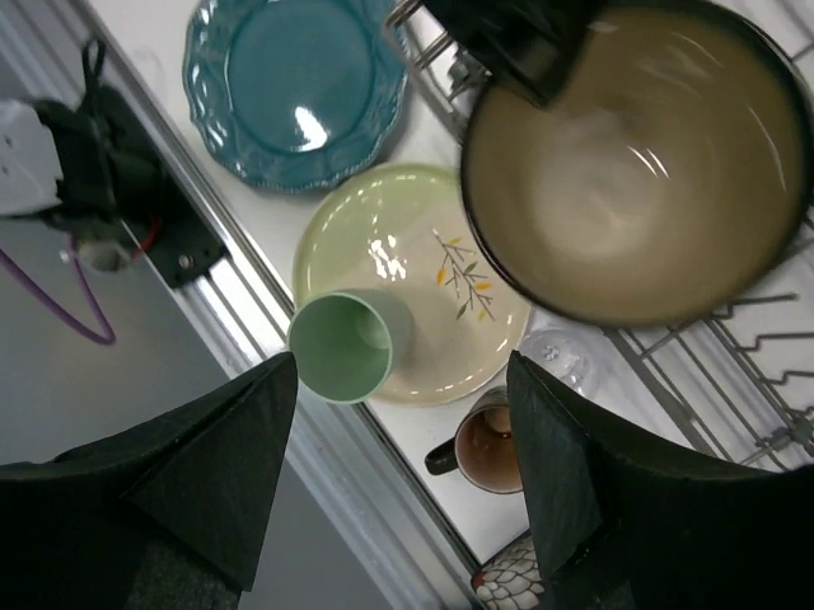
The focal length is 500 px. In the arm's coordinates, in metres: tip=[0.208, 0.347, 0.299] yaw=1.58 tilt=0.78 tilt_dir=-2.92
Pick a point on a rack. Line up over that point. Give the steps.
Rack: pixel (730, 375)
Where the gripper would land: (480, 285)
Offset right in the picture: about 0.201 m
Offset up in the picture: about -0.070 m
Picture right, in the arm's axes = (cos(yaw), sin(yaw)) = (cos(1.58), sin(1.58)) = (-0.009, 1.000)
Picture up, in the arm's axes = (-sin(yaw), cos(yaw)) = (-1.000, -0.009)
Move = offset right * picture right + offset up * picture up = 0.201 * (-0.009, 1.000) + (-0.070) * (-1.000, -0.009) = (0.068, 0.202) m
New position = tip + move = (0.208, 0.347) + (0.068, 0.202) = (0.276, 0.549) m
Length of the move = sqrt(0.068^2 + 0.202^2) = 0.213 m
Already lined up (within 0.02 m)? 0.213 >= 0.02, so no
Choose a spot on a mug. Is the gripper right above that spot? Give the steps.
Mug: pixel (478, 450)
Where the gripper would land: (480, 285)
Offset right in the picture: about 0.005 m
Offset up in the picture: about -0.128 m
Picture right, in the arm's axes = (cos(yaw), sin(yaw)) = (cos(1.58), sin(1.58)) = (-0.009, 1.000)
Picture up, in the arm's axes = (-sin(yaw), cos(yaw)) = (-1.000, -0.009)
Move = offset right * picture right + offset up * picture up = 0.005 * (-0.009, 1.000) + (-0.128) * (-1.000, -0.009) = (0.128, 0.006) m
New position = tip + move = (0.208, 0.347) + (0.128, 0.006) = (0.336, 0.353) m
Length of the move = sqrt(0.128^2 + 0.006^2) = 0.128 m
Lined up (within 0.02 m)? 0.128 >= 0.02, so no
